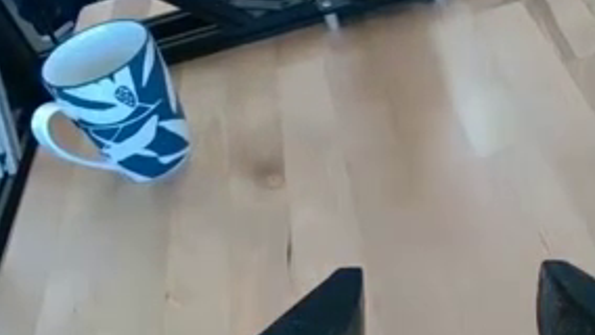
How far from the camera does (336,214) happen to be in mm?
486

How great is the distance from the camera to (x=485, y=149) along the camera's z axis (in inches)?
19.13

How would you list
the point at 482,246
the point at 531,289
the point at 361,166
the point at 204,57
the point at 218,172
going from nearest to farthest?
the point at 531,289, the point at 482,246, the point at 361,166, the point at 218,172, the point at 204,57

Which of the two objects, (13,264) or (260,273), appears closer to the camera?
(260,273)

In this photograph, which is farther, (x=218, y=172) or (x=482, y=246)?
(x=218, y=172)

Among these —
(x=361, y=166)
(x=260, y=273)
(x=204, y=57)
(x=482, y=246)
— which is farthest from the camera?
(x=204, y=57)

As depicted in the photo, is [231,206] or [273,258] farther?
[231,206]

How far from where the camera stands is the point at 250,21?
0.679m

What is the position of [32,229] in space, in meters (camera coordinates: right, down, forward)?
(-0.212, 0.051, 0.581)

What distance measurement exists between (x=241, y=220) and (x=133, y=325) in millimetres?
104

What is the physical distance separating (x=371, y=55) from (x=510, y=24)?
0.414 feet

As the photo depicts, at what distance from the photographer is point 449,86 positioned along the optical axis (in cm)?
55.0

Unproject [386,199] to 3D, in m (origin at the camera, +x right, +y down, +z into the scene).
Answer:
(0.064, 0.023, 0.481)

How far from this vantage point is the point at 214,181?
0.554 metres

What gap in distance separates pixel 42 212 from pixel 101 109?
12.9 centimetres

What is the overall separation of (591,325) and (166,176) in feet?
1.689

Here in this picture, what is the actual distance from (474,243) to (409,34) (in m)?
0.259

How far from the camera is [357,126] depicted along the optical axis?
549 mm

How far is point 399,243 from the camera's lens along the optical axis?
44.9 centimetres

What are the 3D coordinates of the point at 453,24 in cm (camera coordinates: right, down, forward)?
(14.4, -13.1, 61.3)

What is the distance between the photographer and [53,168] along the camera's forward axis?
2.083ft

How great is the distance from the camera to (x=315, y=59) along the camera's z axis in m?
0.638

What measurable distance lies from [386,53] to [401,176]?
162mm
